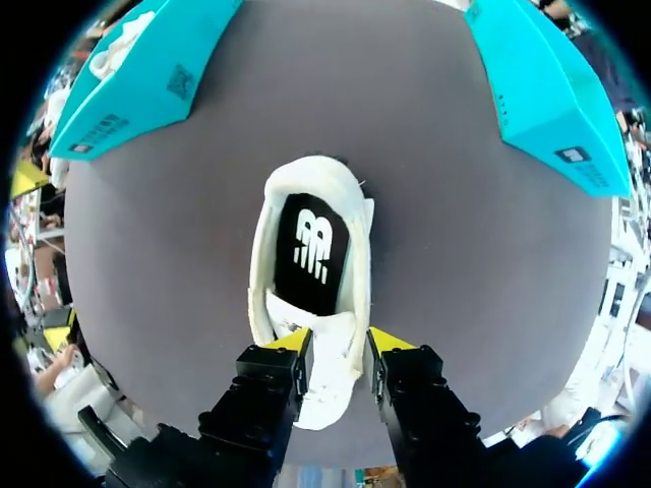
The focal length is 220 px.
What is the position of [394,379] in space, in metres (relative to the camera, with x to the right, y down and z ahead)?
(0.021, 0.051, 0.071)

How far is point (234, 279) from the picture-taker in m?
0.217

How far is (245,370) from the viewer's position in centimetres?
7.2

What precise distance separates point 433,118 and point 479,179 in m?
0.089

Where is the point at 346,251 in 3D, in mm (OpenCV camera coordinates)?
(5, 1, 172)

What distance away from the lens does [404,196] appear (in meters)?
0.208

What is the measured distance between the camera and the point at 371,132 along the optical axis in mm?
197

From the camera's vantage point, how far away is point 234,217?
0.207 meters

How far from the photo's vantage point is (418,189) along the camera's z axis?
207mm

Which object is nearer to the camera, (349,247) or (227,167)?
(349,247)

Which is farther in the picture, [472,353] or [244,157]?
[472,353]

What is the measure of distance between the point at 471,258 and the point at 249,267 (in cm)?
25.2

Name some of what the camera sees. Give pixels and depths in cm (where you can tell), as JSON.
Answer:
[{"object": "tongue", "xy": [332, 356]}, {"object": "black insole", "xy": [310, 249], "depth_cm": 17.4}]

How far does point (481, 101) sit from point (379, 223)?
231 millimetres

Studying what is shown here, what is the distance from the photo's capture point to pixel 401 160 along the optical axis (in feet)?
0.663

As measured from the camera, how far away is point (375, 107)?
0.630 ft

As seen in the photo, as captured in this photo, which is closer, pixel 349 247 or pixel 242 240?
pixel 349 247

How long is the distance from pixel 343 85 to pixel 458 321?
0.313 meters
